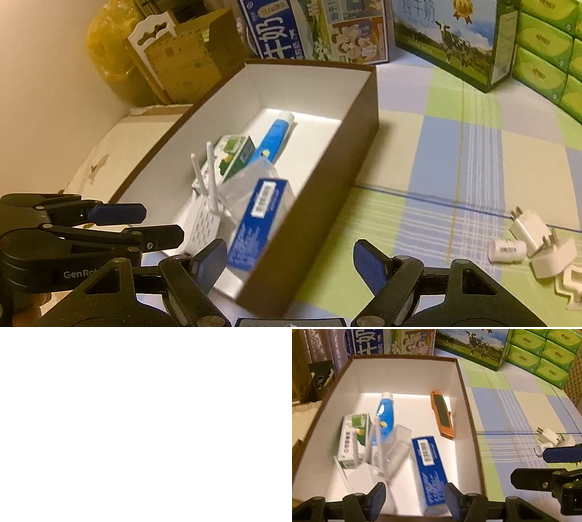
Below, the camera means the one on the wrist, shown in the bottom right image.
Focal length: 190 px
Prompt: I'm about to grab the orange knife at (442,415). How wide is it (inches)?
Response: Something like 1.5 inches.

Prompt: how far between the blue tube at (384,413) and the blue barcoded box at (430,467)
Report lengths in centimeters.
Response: My estimate is 19.1 centimeters.

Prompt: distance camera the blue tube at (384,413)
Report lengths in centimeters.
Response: 40.6 centimeters.

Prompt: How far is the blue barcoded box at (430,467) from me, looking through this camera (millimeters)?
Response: It's about 272 millimeters away.

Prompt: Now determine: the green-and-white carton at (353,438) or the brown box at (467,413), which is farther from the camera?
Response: That's the green-and-white carton.

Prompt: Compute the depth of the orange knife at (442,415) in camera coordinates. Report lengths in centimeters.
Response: Around 40.5 centimeters.

